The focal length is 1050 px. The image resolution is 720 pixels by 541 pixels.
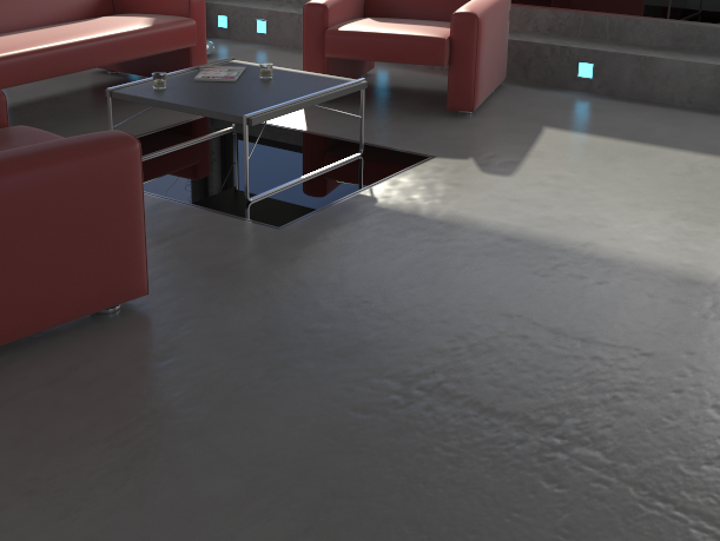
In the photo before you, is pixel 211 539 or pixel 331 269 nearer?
pixel 211 539

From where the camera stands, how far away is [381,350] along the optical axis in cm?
365

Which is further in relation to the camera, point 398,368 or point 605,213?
point 605,213

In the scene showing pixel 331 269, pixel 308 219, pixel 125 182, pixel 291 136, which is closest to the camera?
pixel 125 182

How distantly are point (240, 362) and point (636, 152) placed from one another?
3245mm

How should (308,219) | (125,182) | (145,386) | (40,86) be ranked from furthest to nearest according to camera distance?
(40,86), (308,219), (125,182), (145,386)

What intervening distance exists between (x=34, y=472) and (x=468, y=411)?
4.28 ft

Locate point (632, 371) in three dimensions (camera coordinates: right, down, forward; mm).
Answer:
(904, 334, 3561)

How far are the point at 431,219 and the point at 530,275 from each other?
723 mm

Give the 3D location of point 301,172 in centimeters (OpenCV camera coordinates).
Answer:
(-31, -52, 550)

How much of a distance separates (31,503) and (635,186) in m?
3.60

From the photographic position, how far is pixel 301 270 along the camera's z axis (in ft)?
14.1

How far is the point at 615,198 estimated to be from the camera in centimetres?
520

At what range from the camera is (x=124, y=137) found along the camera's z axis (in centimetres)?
368

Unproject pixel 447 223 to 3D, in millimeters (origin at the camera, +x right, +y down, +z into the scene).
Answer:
(400, -218, 4831)

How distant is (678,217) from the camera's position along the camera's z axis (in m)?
4.96

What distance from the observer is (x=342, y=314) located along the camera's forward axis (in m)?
3.92

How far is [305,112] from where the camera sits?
666 centimetres

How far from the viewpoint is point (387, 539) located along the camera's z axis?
271 cm

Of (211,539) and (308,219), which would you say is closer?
(211,539)

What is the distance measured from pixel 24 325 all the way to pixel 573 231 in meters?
2.46

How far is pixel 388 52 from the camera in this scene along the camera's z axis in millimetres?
6503

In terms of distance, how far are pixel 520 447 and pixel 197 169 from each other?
2.94 meters
